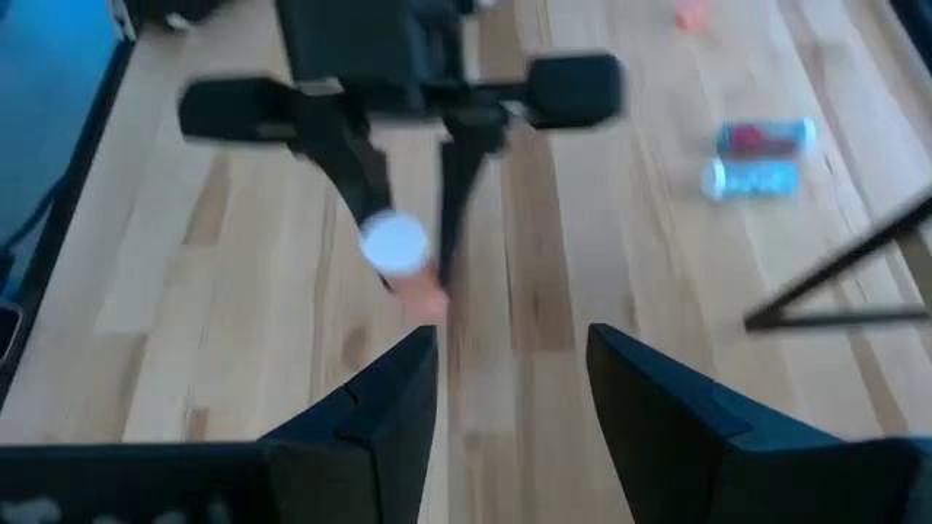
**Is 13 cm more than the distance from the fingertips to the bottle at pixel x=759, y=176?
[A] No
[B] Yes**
A

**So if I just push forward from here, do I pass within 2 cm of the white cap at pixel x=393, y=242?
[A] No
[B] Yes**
A

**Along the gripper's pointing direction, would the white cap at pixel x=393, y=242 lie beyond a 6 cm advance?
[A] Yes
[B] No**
A

